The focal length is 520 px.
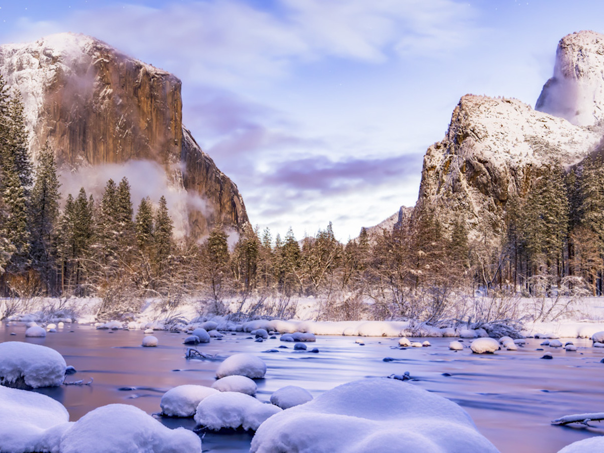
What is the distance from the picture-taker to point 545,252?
174 feet

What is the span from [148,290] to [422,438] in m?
20.8

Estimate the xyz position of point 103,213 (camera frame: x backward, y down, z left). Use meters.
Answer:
(-55.51, -1.37, 21.26)

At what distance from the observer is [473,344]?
39.4ft

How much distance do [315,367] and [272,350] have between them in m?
2.99

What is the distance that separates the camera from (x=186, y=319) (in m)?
19.6

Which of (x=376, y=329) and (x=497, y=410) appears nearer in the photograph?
(x=497, y=410)

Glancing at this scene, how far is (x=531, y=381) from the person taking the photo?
7958 mm

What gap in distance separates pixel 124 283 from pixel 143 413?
1779 centimetres

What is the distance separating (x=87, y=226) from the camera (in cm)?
5553

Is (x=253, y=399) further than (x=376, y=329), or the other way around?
(x=376, y=329)

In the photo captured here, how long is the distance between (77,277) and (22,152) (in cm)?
2477

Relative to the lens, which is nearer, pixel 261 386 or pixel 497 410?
pixel 497 410

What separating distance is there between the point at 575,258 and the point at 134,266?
4687cm

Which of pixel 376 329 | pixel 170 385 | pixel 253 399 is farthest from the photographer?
pixel 376 329

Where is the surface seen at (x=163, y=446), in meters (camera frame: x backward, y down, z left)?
(-3.51, 1.49, 0.94)

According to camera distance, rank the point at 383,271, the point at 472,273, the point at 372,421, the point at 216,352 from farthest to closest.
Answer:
the point at 472,273 > the point at 383,271 > the point at 216,352 > the point at 372,421

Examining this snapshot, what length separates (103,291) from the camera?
22036 mm

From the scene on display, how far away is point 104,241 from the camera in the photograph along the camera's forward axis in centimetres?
5025

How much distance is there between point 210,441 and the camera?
425cm

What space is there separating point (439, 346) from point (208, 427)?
9928 millimetres

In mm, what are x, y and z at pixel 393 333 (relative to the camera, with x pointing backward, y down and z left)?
(-16082, 3306, -2837)

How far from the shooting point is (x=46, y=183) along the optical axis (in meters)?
47.1
